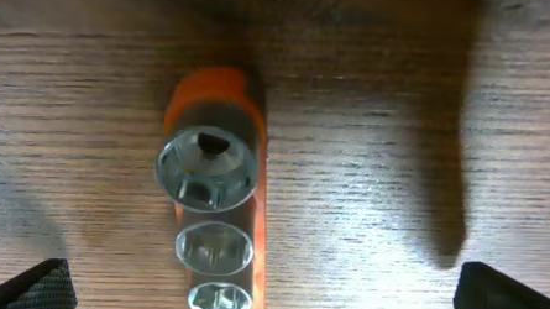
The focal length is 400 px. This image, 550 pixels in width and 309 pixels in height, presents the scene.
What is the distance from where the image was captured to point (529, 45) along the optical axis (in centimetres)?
7.3

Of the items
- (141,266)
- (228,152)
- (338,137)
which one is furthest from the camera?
(141,266)

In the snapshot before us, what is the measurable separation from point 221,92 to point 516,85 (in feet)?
0.184

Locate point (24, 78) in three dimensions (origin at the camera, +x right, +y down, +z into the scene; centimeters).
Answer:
(-4.8, -1.5, 7.4)

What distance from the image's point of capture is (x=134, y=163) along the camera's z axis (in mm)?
86

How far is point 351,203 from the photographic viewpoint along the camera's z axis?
0.305 feet

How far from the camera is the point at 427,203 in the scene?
93 mm

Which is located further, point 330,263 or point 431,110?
point 330,263

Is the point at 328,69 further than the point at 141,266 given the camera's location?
No

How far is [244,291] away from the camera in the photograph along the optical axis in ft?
0.252

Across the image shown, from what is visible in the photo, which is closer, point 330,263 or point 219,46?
point 219,46

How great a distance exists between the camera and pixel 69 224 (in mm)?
95

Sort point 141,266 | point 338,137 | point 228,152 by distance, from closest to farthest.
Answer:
point 228,152 → point 338,137 → point 141,266

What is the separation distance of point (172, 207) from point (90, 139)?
0.024 meters

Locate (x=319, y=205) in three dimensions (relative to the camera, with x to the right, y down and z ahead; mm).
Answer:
(10, 12, 93)

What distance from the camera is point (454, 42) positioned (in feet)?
0.238

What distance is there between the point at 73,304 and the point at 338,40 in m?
0.087

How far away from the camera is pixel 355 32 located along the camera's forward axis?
0.071 m

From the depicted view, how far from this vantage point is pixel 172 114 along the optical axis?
0.217ft

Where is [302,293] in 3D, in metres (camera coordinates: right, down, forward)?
(0.007, 0.037, 0.110)

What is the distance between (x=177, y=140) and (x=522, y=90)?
6.6 cm
